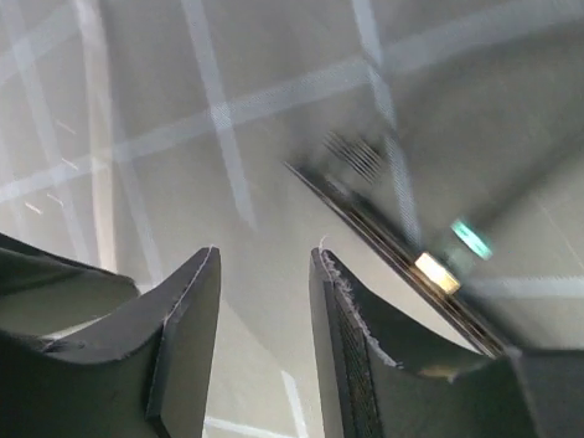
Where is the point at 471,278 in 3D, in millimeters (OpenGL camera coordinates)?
(84, -28, -232)

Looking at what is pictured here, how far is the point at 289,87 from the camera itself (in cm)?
26.3

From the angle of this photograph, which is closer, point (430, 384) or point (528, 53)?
point (430, 384)

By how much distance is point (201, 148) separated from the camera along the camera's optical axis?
316 mm

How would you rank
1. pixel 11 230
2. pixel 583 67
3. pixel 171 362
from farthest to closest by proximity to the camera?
pixel 11 230 → pixel 583 67 → pixel 171 362

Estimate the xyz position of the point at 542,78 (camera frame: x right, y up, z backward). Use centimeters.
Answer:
(9.9, 5.6, -19.3)

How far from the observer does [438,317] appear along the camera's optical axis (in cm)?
22.0

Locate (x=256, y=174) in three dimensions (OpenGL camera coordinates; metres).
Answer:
(-0.022, 0.027, -0.294)

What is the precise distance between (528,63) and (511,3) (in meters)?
0.025

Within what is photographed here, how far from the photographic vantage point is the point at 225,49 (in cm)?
28.3

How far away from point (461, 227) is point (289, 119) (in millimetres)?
107

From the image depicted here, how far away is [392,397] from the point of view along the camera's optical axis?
2.42 inches

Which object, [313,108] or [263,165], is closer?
[313,108]

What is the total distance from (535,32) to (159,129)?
238mm

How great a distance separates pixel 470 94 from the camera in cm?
21.1

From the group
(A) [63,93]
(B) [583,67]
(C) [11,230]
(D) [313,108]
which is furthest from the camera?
(C) [11,230]

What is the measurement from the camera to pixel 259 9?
261 mm

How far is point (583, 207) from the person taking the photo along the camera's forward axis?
0.646 ft

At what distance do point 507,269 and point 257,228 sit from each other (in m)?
0.146

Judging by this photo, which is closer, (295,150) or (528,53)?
(528,53)

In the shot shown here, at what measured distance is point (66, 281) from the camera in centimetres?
19.3

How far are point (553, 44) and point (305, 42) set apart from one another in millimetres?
116

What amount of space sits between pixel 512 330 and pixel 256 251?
0.152 meters
